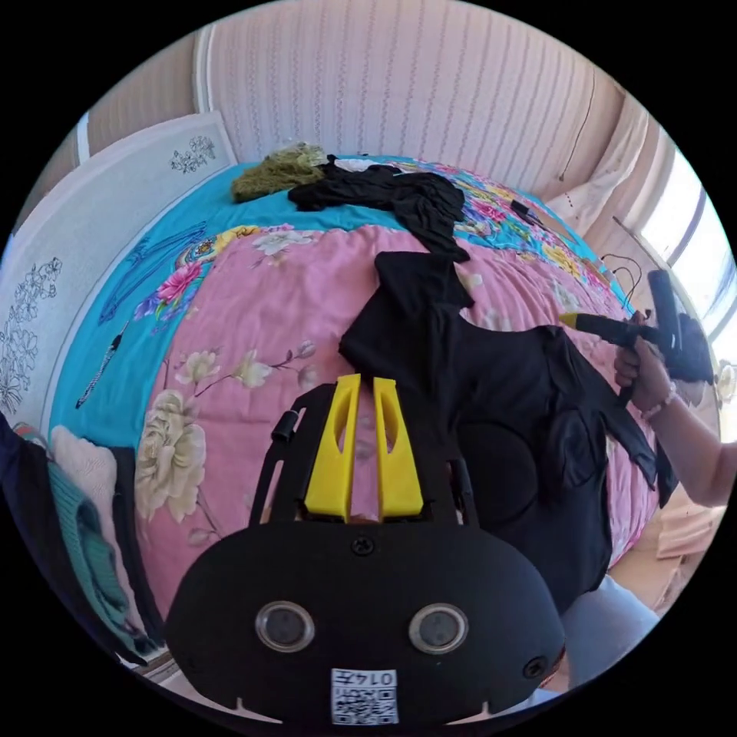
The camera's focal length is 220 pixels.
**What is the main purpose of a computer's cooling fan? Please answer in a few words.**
To prevent overheating

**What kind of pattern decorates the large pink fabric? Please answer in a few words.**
Pale flowers and leaves

**From the camera, how far is the black long sleeve shirt near (500, 414)?**
About 0.276 metres.

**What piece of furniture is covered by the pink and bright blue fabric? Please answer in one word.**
Bed

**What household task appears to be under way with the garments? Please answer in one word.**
Folding

**Tell which is farther away: pixel (203, 282) or pixel (289, 190).**
Pixel (289, 190).

**Ranking pixel (510, 236) and pixel (470, 318) by distance from the camera, which comes out farther?**
Pixel (510, 236).

